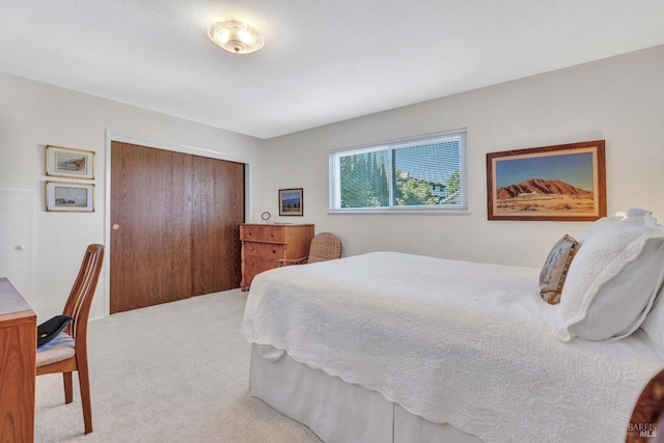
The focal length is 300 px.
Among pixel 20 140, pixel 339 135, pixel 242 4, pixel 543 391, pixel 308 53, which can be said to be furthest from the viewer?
pixel 339 135

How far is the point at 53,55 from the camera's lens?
96.6 inches

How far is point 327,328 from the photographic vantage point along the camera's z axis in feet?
4.96

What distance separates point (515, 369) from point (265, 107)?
352cm

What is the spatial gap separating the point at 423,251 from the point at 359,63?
209 centimetres

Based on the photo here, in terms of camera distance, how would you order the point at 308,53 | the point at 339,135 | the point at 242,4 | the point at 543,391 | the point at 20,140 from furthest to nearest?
the point at 339,135
the point at 20,140
the point at 308,53
the point at 242,4
the point at 543,391

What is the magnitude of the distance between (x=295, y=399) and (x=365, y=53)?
8.26 feet

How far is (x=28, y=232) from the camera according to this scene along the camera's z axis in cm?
289

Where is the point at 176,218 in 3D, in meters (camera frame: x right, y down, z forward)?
(-2.14, -0.04, 4.11)

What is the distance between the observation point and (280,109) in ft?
12.1

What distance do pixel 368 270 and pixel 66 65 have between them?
3.15 metres

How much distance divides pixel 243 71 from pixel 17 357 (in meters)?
2.48

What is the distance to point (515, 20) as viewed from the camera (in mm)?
2014

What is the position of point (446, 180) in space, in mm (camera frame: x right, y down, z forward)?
(1301, -471, 3377)

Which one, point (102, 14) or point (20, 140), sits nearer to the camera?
point (102, 14)

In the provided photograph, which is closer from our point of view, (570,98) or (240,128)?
(570,98)

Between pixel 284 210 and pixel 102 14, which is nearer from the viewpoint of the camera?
pixel 102 14

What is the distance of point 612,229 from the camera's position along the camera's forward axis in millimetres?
1118

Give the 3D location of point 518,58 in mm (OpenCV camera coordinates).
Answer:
(1562, -1366, 2496)

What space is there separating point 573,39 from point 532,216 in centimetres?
143

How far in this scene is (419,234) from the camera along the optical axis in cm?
348

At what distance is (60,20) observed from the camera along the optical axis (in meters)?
2.00

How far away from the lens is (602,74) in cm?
253
